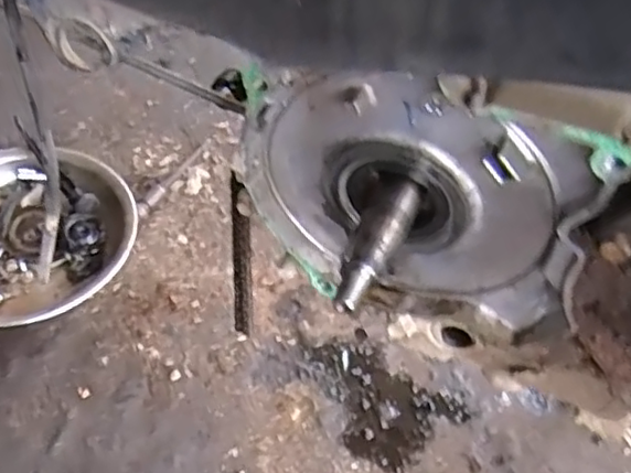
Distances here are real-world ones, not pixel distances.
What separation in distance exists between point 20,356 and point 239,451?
20.3 cm

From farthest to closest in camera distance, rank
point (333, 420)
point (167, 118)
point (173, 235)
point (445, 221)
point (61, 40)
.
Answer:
point (167, 118) → point (173, 235) → point (333, 420) → point (445, 221) → point (61, 40)

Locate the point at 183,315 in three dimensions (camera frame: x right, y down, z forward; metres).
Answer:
(-0.115, 0.069, 0.605)

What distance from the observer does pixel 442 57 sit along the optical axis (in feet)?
0.60

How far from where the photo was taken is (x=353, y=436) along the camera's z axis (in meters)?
0.56

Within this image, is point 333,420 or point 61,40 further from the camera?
point 333,420

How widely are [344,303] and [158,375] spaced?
360mm

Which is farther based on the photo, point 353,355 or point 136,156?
point 136,156

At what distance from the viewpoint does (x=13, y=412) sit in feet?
1.77

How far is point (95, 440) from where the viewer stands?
1.758ft

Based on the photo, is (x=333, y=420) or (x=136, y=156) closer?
(x=333, y=420)

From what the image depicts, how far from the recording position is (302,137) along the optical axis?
286mm

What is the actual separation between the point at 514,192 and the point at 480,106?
0.153 ft

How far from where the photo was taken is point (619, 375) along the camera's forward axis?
11.64 inches

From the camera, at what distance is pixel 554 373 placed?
0.31 m

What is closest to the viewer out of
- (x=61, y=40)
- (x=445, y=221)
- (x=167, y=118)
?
(x=61, y=40)

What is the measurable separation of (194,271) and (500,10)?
502 mm

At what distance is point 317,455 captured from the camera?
550 mm

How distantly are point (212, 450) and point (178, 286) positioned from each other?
0.501 ft

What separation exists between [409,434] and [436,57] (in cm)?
43.2

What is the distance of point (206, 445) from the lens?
1.779 ft

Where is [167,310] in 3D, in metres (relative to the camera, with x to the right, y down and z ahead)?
(-0.130, 0.065, 0.607)

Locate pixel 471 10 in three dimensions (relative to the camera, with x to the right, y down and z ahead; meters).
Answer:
(0.035, -0.052, 0.167)
